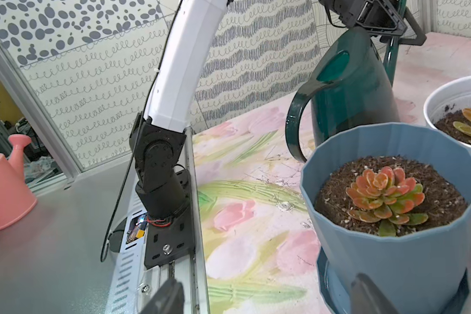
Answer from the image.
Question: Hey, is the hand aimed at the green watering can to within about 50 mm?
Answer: no

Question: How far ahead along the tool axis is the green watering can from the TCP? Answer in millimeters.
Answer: 279 mm

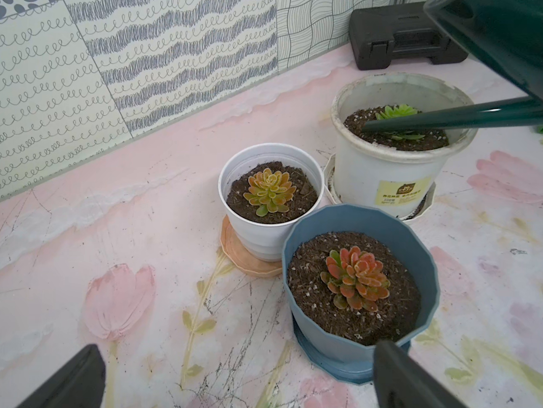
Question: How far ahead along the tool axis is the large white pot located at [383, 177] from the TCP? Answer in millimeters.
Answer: 266 mm

